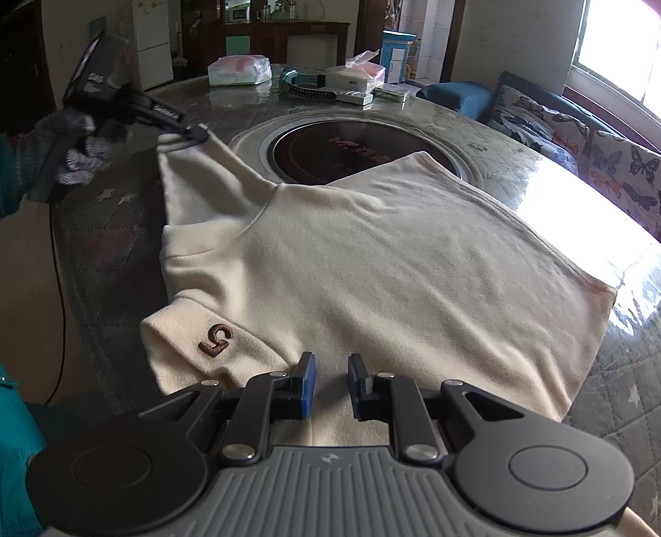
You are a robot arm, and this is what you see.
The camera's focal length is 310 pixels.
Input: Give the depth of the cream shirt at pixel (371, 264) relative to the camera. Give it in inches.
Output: About 8.8 inches from the camera.
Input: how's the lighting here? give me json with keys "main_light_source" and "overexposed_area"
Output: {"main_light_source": "daylight from the window at the upper right", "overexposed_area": "the window and its glare on the tabletop"}
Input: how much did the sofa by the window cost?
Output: i can't tell its price from a photo.
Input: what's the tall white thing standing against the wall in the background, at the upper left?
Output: looks like a fridge
